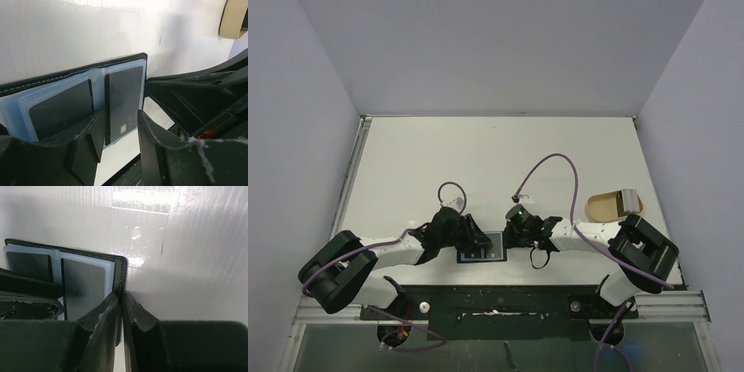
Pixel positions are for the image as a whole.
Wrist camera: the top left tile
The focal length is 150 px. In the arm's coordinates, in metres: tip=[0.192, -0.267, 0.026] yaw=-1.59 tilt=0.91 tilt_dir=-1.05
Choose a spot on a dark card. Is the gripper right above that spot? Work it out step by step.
Dark card: at (124, 97)
Spot straight below the gripper: (111, 106)
Gap right in the picture ≈ 0.019 m
Gap up in the picture ≈ 0.004 m
Picture right, in the arm's axes = (cos(yaw), sin(yaw)) = (cos(-1.59), sin(-1.59)) = (-0.019, -1.000)
Picture up, in the arm's axes = (-sin(yaw), cos(yaw)) = (1.000, -0.019)
Move = gap right · picture right + gap up · picture up = 0.019 · (-0.019, -1.000) + 0.004 · (1.000, -0.019) = (0.004, -0.019) m
Target = tip + move = (0.192, -0.267) + (0.004, -0.019) = (0.196, -0.286) m
Length of the move = √(0.004² + (-0.019)²) = 0.019 m
Lined up (within 0.02 m)? 0.019 < 0.02, so yes
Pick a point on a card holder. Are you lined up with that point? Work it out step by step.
Card holder: at (77, 71)
Spot straight below the gripper: (111, 106)
Gap right in the picture ≈ -0.029 m
Gap up in the picture ≈ 0.042 m
Picture right, in the arm's axes = (cos(yaw), sin(yaw)) = (cos(-1.59), sin(-1.59)) = (-0.019, -1.000)
Picture up, in the arm's axes = (-sin(yaw), cos(yaw)) = (1.000, -0.019)
Move = gap right · picture right + gap up · picture up = -0.029 · (-0.019, -1.000) + 0.042 · (1.000, -0.019) = (0.043, 0.028) m
Target = tip + move = (0.192, -0.267) + (0.043, 0.028) = (0.235, -0.239) m
Length of the move = √(0.043² + 0.028²) = 0.051 m
Lined up (within 0.02 m)? 0.051 ≥ 0.02, so no
